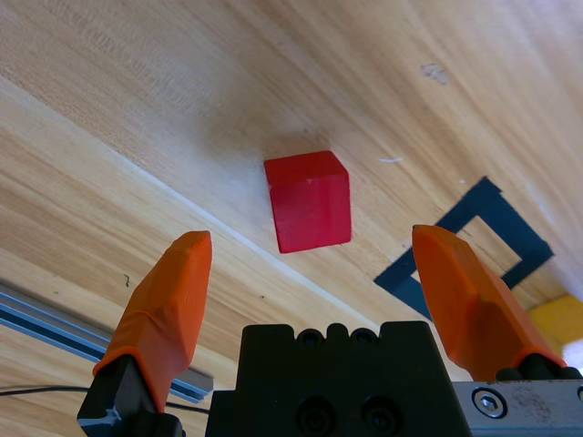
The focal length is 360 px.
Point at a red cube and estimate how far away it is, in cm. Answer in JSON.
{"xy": [308, 184], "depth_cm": 17.3}
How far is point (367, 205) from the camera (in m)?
0.23
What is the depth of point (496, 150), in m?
0.23
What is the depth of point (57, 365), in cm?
25.4
